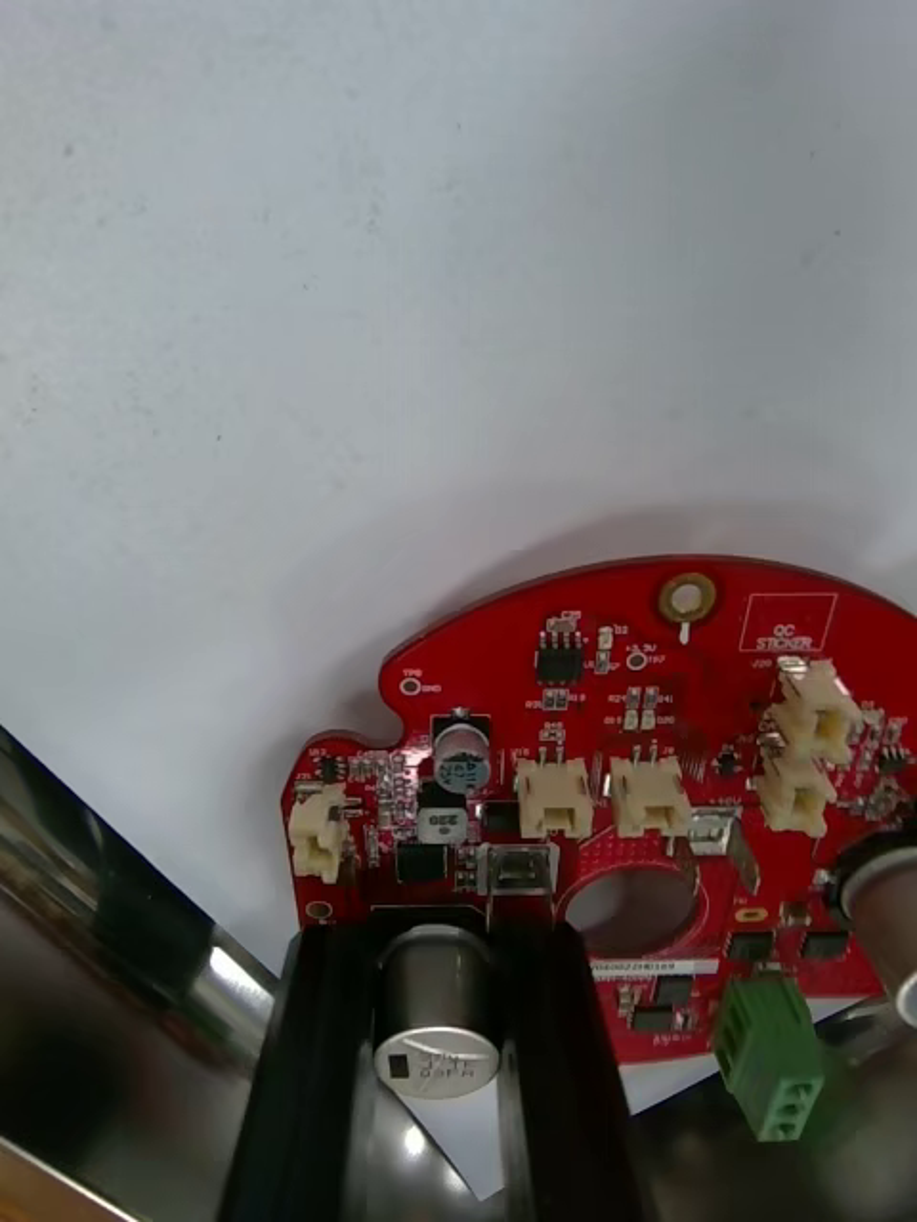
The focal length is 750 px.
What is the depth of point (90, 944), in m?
0.104
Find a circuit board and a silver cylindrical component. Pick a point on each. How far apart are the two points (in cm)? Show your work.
Circuit board: pixel (660, 766), depth ≈ 9.0 cm
Silver cylindrical component: pixel (434, 1003), depth ≈ 9.0 cm
Difference in the image plane ≈ 4.0 cm
Depth difference = 9.0 − 9.0 = 0.0 cm
Total distance = √(difference in the image plane² + depth difference²) = √(4.0² + 0.0²) = 4.0 cm
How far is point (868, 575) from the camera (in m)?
0.097
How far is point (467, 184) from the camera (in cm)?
7.5
